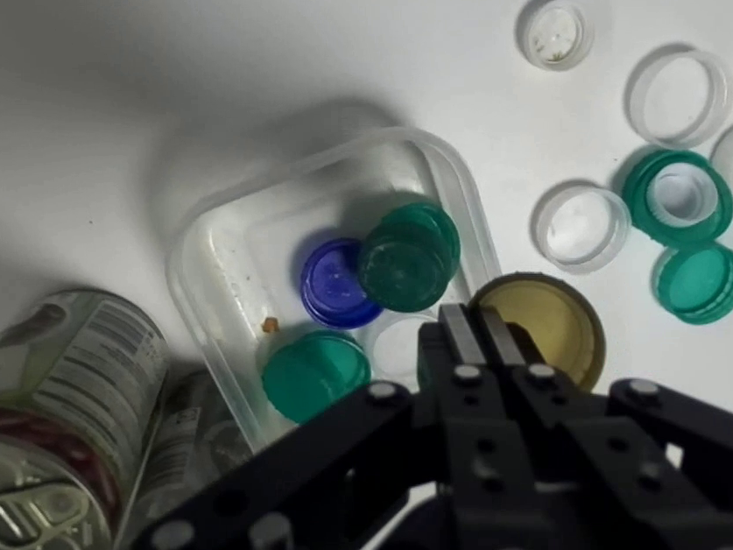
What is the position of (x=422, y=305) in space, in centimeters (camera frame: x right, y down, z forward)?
(2.3, 1.2, 24.8)

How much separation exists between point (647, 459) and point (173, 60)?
8.43 inches

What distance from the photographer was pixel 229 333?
10.81 inches

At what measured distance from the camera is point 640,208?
0.262 meters

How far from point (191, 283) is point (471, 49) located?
0.155 m

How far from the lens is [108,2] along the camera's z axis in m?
0.222

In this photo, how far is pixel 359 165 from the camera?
255mm

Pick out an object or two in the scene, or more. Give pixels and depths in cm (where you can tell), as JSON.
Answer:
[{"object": "clear plastic tub", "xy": [234, 261]}, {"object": "round gold-brown lid", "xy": [555, 327], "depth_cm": 17.5}]

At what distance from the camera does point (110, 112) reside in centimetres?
23.6

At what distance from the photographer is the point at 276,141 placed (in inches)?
9.75

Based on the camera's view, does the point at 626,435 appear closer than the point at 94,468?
Yes

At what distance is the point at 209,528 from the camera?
0.084 m

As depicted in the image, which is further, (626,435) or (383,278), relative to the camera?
(383,278)

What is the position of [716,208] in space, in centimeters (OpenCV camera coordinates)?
(15.0, -2.9, 26.0)

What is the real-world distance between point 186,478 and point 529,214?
18.0cm

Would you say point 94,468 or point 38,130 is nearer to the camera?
point 94,468

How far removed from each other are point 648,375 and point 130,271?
25.9 cm

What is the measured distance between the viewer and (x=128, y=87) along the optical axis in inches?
9.18
